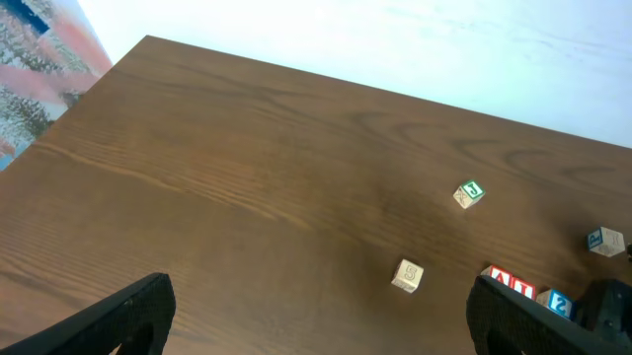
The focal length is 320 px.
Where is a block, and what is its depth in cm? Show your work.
Pixel: (409, 271)
Edge pixels: (402, 288), (413, 263)
Span in the image = sqrt((413 - 402)^2 + (288 - 263)^2) = 27 px
Physical span ≈ 3.6 cm
Distance = focal length * physical span / span in the image = 320 * 3.6 / 27 = 42.7 cm
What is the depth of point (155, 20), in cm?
72.5
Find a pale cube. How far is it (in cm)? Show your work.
Pixel: (470, 192)
Edge pixels: (459, 203), (478, 184)
Span in the image = sqrt((478 - 459)^2 + (203 - 184)^2) = 27 px
Physical span ≈ 4.1 cm
Distance = focal length * physical span / span in the image = 320 * 4.1 / 27 = 48.6 cm
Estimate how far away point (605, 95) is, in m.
0.582
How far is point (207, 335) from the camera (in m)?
0.399
